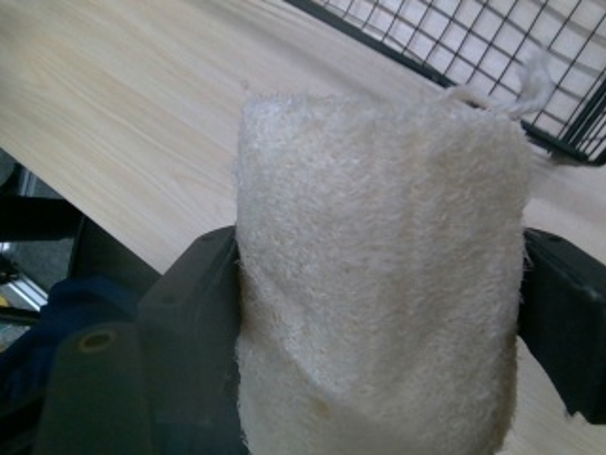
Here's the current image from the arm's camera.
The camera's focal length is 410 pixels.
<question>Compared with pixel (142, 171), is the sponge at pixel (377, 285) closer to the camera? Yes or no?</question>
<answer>Yes.</answer>
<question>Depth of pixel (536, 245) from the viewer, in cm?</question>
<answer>8.3 cm.</answer>
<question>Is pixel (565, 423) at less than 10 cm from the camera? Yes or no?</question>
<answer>No.</answer>
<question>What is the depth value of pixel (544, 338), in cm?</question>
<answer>7.9 cm.</answer>
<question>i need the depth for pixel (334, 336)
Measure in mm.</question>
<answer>75 mm.</answer>
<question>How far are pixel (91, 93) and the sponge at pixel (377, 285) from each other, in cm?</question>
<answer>32.0 cm.</answer>
